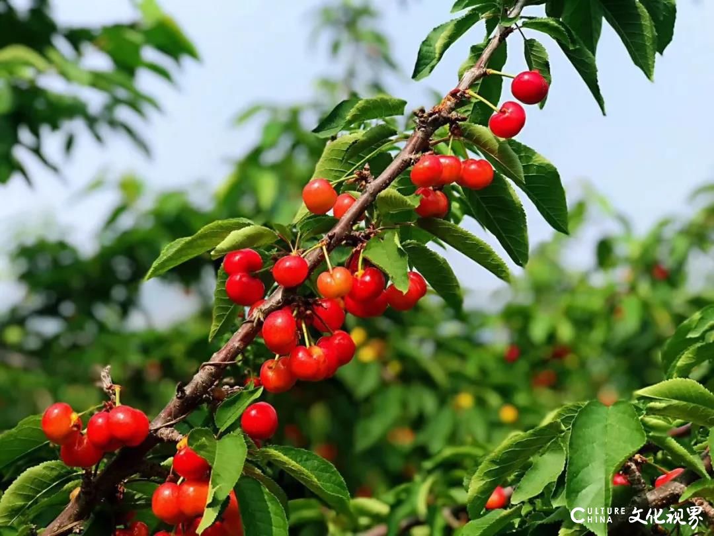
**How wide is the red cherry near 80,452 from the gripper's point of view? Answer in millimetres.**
18 mm

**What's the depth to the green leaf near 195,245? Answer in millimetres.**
567 mm

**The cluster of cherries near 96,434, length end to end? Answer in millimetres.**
44 mm

